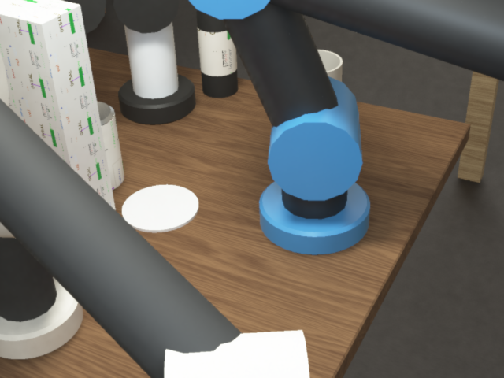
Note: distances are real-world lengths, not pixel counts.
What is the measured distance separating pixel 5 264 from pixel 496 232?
156.0cm

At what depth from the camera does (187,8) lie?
11.227 ft

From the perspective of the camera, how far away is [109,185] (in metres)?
0.94

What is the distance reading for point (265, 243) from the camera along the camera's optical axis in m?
0.93

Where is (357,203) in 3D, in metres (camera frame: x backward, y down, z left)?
(-0.929, 0.018, -0.131)

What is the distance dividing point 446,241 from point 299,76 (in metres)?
1.30

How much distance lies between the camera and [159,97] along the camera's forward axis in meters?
1.18

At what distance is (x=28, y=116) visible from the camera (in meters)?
0.86

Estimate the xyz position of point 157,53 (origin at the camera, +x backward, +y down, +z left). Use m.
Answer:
(-1.135, -0.203, 0.143)

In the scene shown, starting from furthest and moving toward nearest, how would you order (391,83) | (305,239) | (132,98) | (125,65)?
(391,83) → (125,65) → (132,98) → (305,239)

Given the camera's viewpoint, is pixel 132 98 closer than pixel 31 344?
No

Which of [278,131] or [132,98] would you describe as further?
[132,98]

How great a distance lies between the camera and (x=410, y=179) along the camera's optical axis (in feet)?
3.38

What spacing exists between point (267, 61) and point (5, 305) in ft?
1.21

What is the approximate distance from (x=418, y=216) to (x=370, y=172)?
11.3 cm

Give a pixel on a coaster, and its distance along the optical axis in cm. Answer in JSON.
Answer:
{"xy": [160, 208], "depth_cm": 98.9}

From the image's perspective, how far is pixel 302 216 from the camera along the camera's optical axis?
908 mm

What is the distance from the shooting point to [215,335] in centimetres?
49.5
